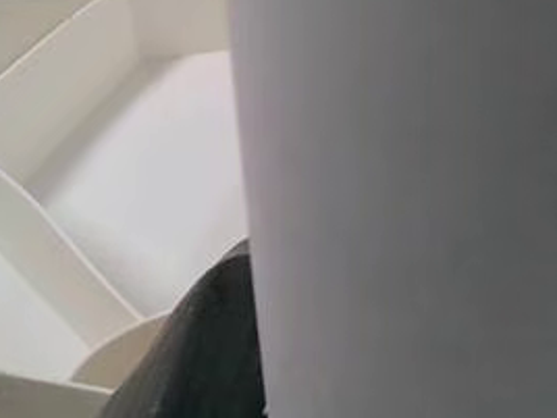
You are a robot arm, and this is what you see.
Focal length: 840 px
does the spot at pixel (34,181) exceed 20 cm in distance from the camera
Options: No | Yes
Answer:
Yes
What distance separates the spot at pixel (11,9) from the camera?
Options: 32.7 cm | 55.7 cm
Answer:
32.7 cm
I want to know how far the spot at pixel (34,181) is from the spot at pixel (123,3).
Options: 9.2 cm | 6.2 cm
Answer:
9.2 cm
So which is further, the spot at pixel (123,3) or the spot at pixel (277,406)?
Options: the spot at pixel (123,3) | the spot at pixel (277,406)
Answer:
the spot at pixel (123,3)
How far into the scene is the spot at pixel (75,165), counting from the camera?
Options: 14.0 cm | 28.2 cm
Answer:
28.2 cm
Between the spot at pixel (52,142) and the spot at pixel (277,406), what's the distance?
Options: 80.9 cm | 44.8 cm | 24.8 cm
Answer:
24.8 cm
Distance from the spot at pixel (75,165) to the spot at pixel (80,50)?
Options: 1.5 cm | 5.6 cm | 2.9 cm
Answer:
5.6 cm
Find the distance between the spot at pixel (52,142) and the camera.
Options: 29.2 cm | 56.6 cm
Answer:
29.2 cm
